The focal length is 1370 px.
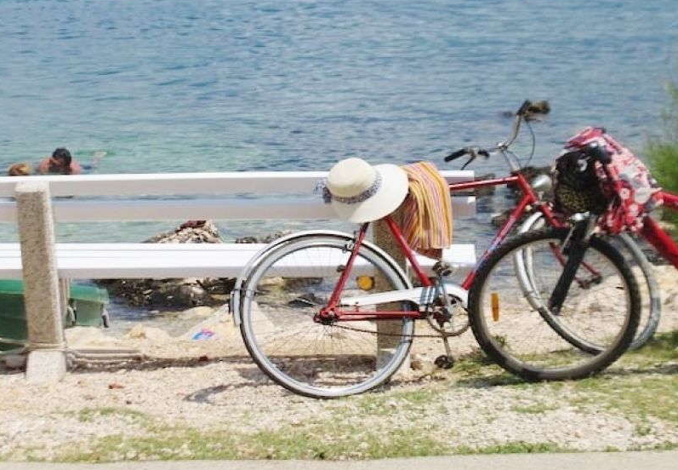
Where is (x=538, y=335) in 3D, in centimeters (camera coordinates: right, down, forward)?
(92, 46, 633)

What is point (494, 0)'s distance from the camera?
39137mm

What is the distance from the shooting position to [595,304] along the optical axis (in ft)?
20.0

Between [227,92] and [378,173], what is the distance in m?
20.2

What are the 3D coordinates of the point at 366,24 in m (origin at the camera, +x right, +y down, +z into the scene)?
(0.69, -5.37, 34.86)

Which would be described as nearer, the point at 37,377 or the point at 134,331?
the point at 37,377

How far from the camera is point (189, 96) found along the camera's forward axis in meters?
26.0

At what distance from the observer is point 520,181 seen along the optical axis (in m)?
6.30

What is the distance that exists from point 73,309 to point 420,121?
1317 cm

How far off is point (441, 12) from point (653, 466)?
32924mm

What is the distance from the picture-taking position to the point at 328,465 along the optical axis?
5140 mm

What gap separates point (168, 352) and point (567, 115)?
15988 millimetres

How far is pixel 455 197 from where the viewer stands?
6.72 meters

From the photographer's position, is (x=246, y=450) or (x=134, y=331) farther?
(x=134, y=331)

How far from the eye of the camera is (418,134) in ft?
70.4

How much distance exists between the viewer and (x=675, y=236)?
7685mm

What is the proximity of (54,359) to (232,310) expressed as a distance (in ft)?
3.86

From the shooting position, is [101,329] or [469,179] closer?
[469,179]

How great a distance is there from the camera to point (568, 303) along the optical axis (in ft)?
20.4

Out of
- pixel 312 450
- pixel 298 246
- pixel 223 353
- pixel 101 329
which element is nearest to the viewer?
pixel 312 450

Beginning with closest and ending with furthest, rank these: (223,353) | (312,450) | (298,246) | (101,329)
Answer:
1. (312,450)
2. (298,246)
3. (223,353)
4. (101,329)

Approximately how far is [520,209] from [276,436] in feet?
5.29

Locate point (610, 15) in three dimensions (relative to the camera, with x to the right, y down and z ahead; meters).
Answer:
(7.01, -5.66, 35.22)
